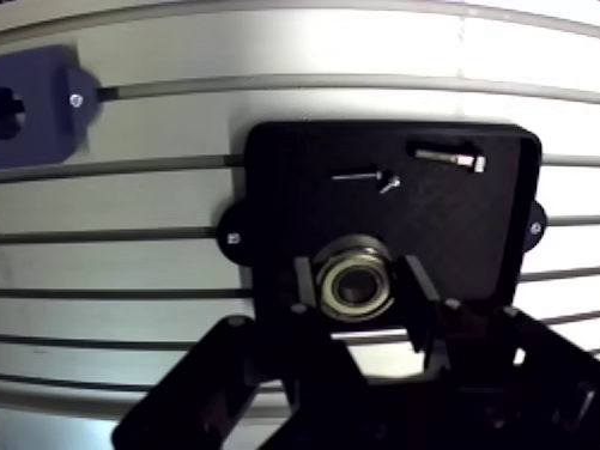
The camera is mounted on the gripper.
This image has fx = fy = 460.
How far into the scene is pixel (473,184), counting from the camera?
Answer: 0.303 metres or so.
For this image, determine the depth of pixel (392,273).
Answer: Somewhere near 0.176 metres.
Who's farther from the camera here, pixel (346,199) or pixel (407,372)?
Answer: Pixel (407,372) is more distant.
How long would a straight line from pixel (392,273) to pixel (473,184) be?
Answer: About 0.160 metres.
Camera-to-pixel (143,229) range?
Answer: Maybe 0.308 metres.
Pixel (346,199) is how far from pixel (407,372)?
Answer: Estimated: 0.175 metres.
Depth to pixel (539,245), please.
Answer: 0.333 metres.
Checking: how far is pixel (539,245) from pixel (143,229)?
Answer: Just about 0.303 metres.
